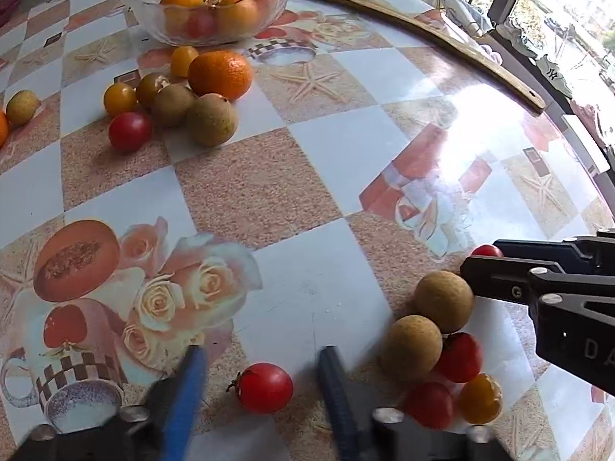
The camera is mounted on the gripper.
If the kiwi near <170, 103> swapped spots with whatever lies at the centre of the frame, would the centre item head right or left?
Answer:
Left
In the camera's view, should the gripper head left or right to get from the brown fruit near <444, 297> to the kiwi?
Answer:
Left
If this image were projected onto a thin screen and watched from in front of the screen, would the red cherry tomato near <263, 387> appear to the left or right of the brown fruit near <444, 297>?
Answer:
Left
